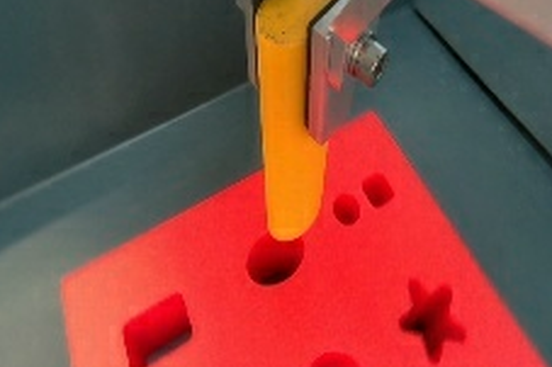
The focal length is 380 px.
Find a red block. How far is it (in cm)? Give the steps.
Location: (198, 343)
Endpoints: (64, 298), (497, 298)
Apparent size = 497 - 64 = 433 px
True size ~ 25.2 cm
Distance = focal length * true size / apparent size = 380 * 25.2 / 433 = 22.1 cm
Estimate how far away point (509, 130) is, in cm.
34.6
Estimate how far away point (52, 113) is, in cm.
29.3
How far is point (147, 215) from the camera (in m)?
0.300
